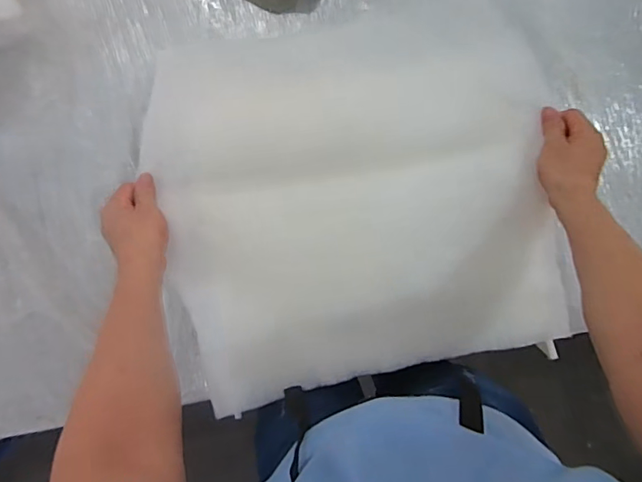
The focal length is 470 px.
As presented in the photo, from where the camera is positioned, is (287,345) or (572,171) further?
(287,345)

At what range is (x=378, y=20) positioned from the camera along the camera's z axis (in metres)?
0.66

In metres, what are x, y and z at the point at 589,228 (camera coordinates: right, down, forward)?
(0.296, -0.015, 0.512)

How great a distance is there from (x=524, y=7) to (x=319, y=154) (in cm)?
36.5

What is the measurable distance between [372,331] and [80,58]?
22.16 inches

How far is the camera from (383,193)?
2.172ft

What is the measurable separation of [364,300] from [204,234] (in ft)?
0.79

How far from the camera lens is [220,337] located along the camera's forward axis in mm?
660

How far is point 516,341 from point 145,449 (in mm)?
488

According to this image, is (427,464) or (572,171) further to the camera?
(572,171)

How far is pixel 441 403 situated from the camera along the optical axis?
0.54 metres

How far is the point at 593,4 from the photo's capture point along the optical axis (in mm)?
645

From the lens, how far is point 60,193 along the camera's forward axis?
686 mm

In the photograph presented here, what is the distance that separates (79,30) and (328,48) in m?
0.35

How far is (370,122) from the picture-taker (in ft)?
2.15

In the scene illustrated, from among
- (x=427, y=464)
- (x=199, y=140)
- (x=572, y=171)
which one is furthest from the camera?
(x=199, y=140)

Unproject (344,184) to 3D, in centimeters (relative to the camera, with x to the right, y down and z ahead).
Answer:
(3.4, -8.1, 66.5)

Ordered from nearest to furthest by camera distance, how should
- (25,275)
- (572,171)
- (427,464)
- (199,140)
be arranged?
(427,464) < (572,171) < (199,140) < (25,275)

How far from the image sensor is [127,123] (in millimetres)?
670

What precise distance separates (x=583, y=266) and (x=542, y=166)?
0.466 ft

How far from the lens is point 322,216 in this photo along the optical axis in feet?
2.20

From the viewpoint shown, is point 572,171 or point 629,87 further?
point 629,87

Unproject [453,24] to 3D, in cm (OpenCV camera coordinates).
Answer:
(19.0, -31.1, 65.0)
